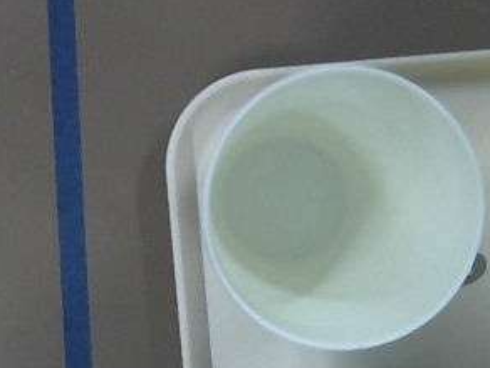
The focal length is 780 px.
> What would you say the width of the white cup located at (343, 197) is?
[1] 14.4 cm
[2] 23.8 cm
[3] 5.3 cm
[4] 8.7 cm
4
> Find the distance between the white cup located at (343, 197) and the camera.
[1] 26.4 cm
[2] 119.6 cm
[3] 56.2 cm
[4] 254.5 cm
1
